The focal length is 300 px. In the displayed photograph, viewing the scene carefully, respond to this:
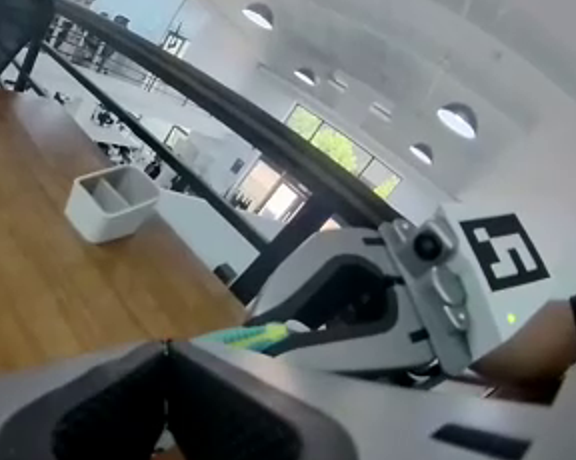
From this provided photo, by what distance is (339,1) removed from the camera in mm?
4032

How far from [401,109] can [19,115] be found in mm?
5934

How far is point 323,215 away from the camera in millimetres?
652

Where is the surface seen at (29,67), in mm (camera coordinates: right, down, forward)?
(-1098, -743, 871)

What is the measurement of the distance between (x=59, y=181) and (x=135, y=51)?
1.678 feet

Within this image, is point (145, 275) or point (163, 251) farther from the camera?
point (163, 251)

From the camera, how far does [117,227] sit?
1.296 ft

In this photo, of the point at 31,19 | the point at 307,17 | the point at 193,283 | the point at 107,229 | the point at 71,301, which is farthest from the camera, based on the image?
the point at 307,17

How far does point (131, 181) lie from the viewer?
1.494 feet

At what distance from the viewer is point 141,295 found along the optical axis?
0.38 metres

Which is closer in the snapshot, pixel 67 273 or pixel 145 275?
pixel 67 273

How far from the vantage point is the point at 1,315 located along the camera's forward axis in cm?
19.9

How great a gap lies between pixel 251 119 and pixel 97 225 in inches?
16.25

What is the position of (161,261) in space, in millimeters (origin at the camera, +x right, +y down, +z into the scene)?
(-204, 56, 468)

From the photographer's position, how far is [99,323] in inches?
11.49

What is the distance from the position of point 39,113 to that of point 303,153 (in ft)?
2.09

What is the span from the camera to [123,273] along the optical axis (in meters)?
0.38

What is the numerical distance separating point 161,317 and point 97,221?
16.3 centimetres

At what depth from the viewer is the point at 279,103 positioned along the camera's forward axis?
5.70 metres

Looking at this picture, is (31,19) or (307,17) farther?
(307,17)

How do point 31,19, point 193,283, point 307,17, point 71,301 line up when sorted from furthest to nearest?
point 307,17 → point 31,19 → point 193,283 → point 71,301

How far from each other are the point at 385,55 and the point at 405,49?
1.365 ft

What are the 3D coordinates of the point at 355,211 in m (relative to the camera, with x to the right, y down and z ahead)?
(0.129, -0.035, 0.615)
